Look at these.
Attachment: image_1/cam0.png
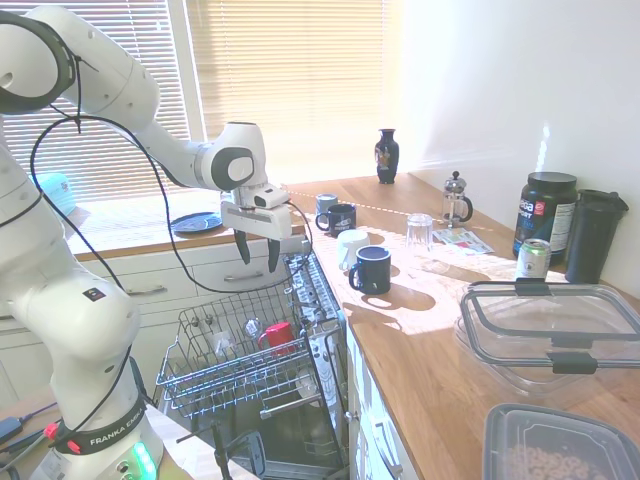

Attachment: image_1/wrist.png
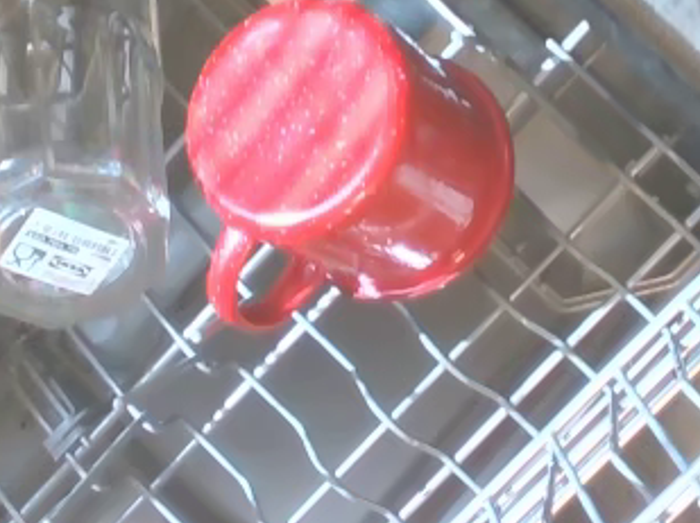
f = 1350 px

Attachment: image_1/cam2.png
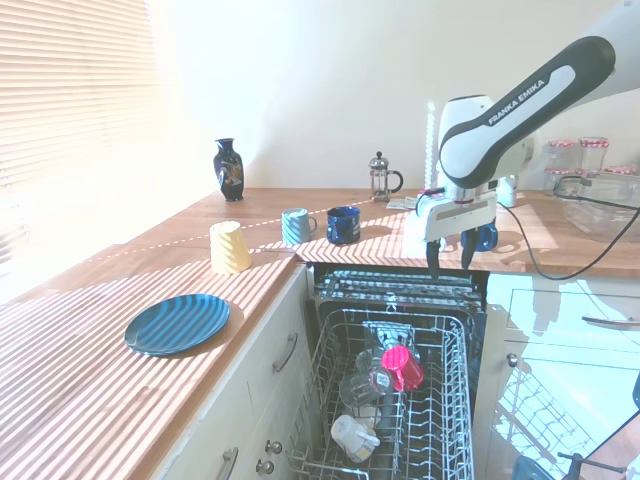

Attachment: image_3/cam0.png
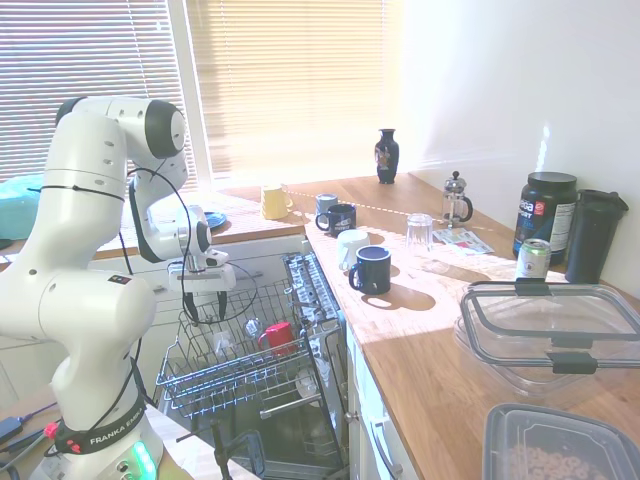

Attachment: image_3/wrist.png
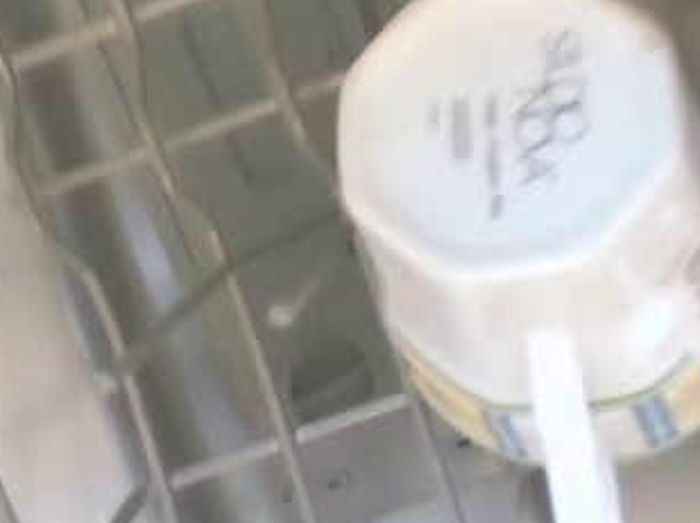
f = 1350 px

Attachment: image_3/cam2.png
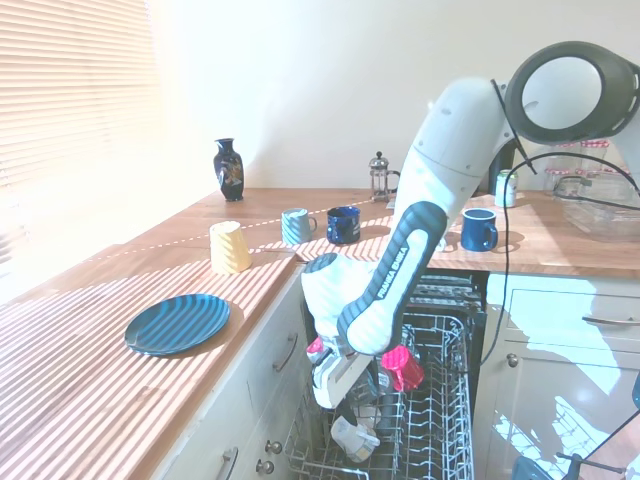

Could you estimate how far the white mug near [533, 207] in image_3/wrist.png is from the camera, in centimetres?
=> 22.3 centimetres, roughly.
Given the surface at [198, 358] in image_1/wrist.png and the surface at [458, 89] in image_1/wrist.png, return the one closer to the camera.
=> The surface at [458, 89] in image_1/wrist.png is closer.
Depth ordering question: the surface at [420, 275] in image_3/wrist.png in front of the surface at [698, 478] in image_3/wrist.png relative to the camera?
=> yep
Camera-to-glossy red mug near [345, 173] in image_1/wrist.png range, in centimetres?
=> I'd estimate 39.2 centimetres.
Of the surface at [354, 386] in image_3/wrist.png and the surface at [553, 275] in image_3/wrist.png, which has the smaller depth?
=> I'd say the surface at [553, 275] in image_3/wrist.png.
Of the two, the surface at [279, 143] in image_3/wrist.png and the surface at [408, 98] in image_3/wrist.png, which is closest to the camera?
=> The surface at [408, 98] in image_3/wrist.png is nearer the lens.
